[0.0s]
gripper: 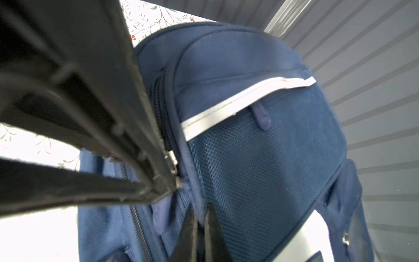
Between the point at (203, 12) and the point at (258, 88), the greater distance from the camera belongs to the point at (203, 12).
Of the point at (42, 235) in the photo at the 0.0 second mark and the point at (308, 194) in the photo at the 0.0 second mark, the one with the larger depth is the point at (42, 235) in the photo at the 0.0 second mark.
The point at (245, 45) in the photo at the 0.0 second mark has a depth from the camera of 137 millimeters.
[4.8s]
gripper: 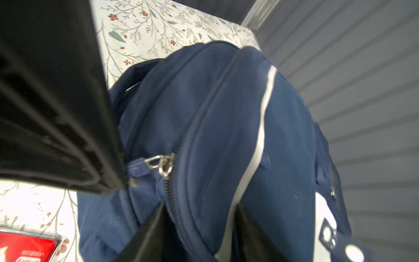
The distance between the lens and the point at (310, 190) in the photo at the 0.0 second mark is 141 millimeters.
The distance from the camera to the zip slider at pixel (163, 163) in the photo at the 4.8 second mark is 85 millimeters.
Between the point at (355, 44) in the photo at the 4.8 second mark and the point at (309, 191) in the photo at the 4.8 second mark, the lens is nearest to the point at (309, 191) in the photo at the 4.8 second mark.
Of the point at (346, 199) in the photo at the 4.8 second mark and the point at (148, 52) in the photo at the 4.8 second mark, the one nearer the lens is the point at (148, 52) in the photo at the 4.8 second mark.
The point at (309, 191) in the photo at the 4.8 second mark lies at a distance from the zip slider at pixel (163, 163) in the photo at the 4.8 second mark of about 163 millimeters.
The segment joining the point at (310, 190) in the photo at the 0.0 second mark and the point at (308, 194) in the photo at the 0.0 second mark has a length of 5 millimeters.
